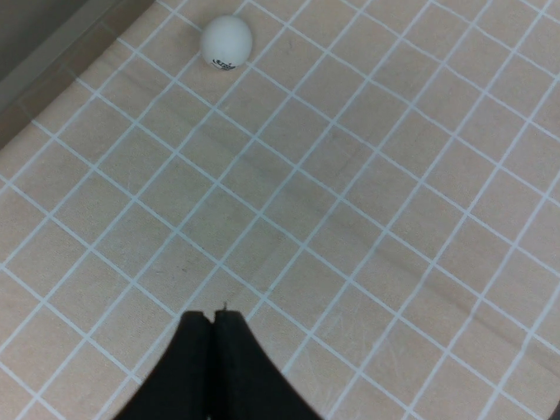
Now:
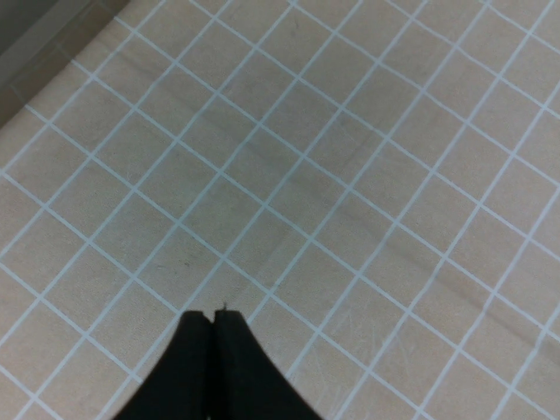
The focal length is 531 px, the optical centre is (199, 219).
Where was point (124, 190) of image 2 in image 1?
[124, 200]
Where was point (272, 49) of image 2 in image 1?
[266, 67]
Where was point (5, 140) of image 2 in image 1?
[13, 153]
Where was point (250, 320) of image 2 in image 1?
[247, 321]
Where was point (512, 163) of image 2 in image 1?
[498, 173]
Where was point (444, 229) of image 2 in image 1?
[432, 237]
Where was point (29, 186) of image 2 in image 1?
[35, 196]
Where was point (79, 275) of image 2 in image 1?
[81, 280]
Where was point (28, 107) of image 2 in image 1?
[34, 122]
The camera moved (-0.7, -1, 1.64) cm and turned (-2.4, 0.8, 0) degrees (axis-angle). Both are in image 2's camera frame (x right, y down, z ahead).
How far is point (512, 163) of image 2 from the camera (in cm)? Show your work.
Match in image 1: (498, 173)
Lens distortion: small
With the camera's turn undone = (498, 173) rotated by (2.4, -0.8, 0) degrees = (490, 151)
Parallax in x = 490 - 512 = -22 px
Pixels from centre = 490 - 199 = 291 px
Depth = (focal length * move right - pixels from centre * move ahead) / parallax = (531 * (-0.7) - 291 * 1.64) / (-22) = (-371.7 - 477.24) / (-22) = -848.94 / (-22) = 38.6 cm
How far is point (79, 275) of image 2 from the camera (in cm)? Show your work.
Match in image 1: (81, 280)
Lens distortion: small
With the camera's turn undone = (81, 280) rotated by (2.4, -0.8, 0) degrees = (74, 258)
Parallax in y = 258 - 275 = -17 px
Pixels from centre = 258 - 219 = 39 px
Depth = (focal length * move down - pixels from centre * move ahead) / parallax = (531 * (-1) - 39 * 1.64) / (-17) = (-531 - 63.96) / (-17) = -594.96 / (-17) = 35.0 cm
